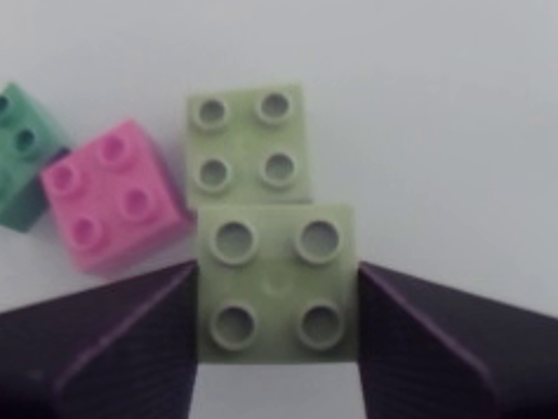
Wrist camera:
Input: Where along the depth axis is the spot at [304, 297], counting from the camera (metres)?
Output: 0.103
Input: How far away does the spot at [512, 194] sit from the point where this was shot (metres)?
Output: 0.141
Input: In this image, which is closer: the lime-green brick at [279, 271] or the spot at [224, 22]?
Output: lime-green brick at [279, 271]
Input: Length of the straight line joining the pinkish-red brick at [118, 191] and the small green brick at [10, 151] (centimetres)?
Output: 3.8
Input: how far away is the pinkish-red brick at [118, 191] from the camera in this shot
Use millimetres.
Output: 131
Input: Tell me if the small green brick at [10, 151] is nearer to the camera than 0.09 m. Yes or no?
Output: no
